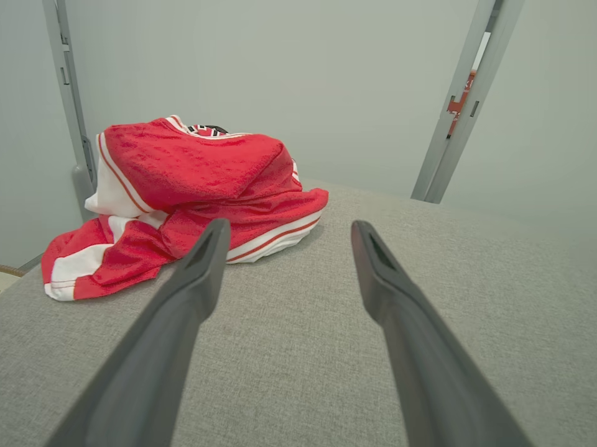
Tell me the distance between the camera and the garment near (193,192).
245 mm.
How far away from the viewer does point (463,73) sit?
647 mm.
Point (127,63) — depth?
753 mm.
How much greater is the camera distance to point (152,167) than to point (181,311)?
163 mm.
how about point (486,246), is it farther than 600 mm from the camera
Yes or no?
No.
